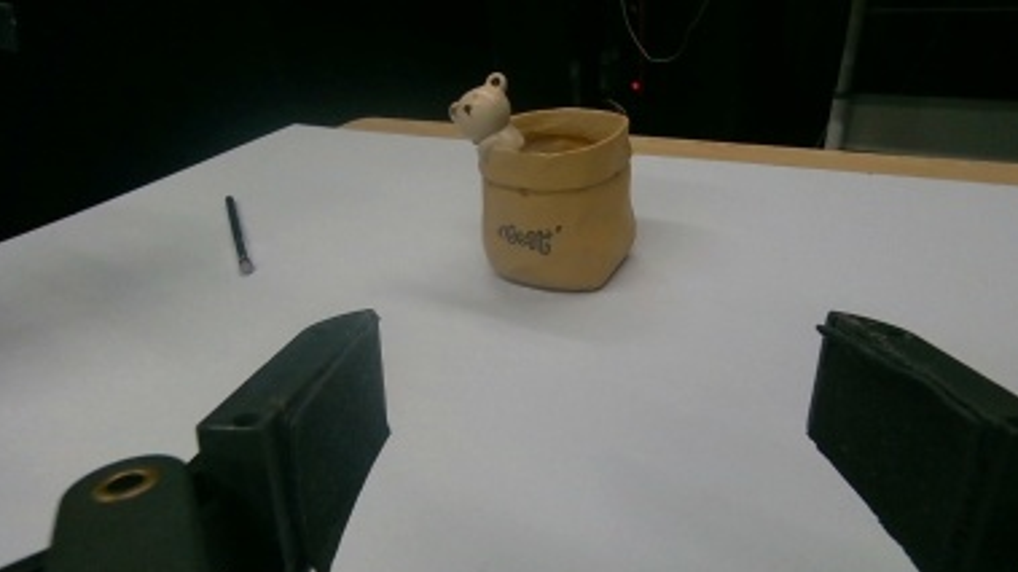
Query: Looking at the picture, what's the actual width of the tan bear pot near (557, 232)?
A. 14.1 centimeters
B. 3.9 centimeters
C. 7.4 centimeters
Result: C
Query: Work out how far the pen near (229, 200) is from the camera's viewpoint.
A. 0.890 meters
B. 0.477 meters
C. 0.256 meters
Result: B
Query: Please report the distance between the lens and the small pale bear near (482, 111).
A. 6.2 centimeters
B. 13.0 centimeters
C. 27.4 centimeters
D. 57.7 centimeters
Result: C
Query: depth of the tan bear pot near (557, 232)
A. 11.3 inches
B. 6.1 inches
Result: A
